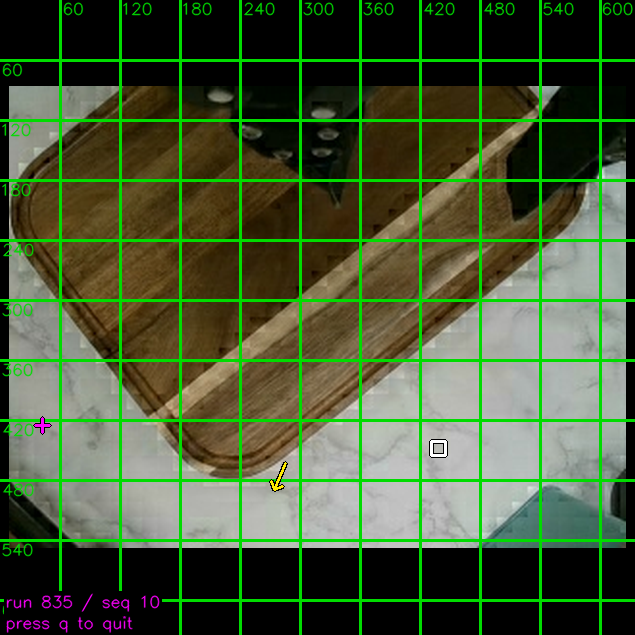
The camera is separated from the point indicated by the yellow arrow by forty-six centimetres.
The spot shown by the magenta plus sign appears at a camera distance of forty-seven centimetres.
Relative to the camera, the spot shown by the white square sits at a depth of forty-six centimetres.
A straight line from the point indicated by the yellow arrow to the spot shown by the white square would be thirteen centimetres long.
